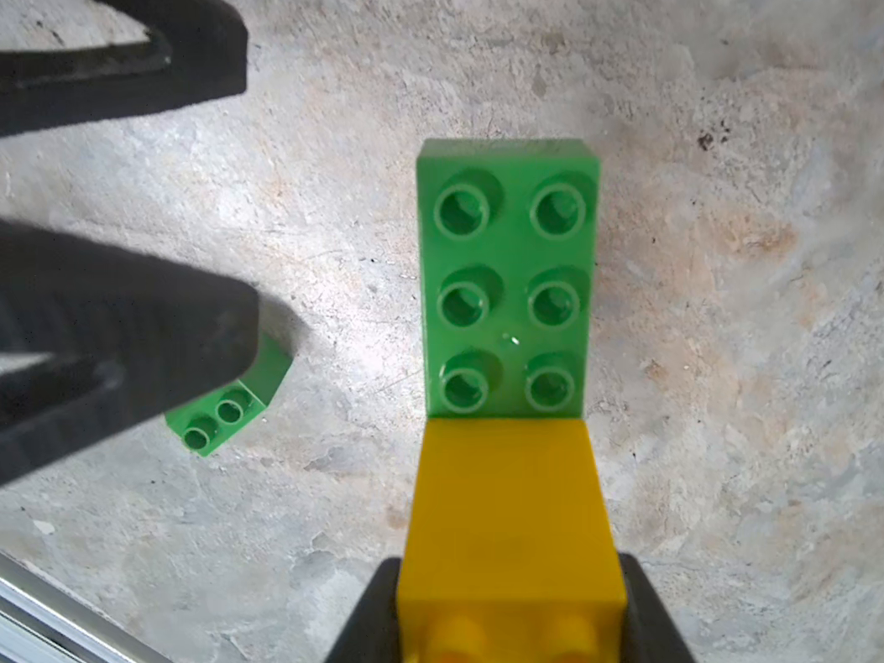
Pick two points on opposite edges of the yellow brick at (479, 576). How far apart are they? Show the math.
Physical span ≈ 3.1 cm
Endpoints: (400, 576), (621, 576)
Span in the image = 621 − 400 = 221 px
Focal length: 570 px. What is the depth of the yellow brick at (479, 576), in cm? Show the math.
Depth = focal length × physical span / span in the image = 570 × 3.1 / 221 = 8.0 cm
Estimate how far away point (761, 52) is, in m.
0.184
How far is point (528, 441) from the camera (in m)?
0.106
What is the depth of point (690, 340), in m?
0.219
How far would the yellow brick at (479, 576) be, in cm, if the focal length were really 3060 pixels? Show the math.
Depth = focal length × physical span / span in the image = 3060 × 3.1 / 221 = 42.9 cm
